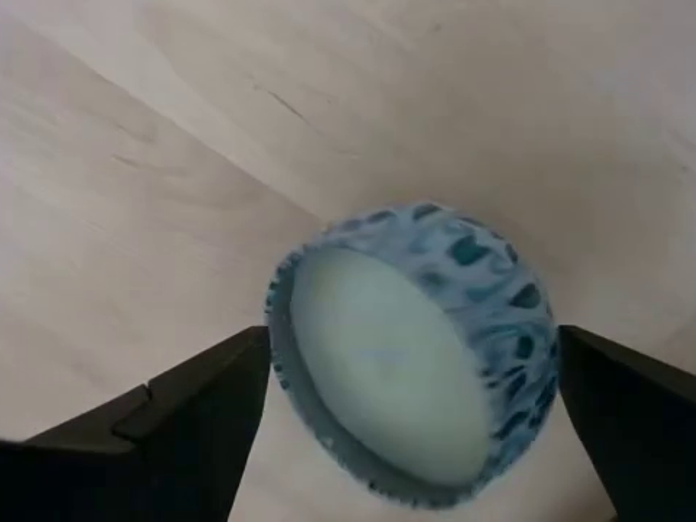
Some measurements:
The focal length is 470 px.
- the blue-patterned cup near [413, 361] target offset from fingertips: right: 1 mm, then down: 0 mm, then back: 7 mm
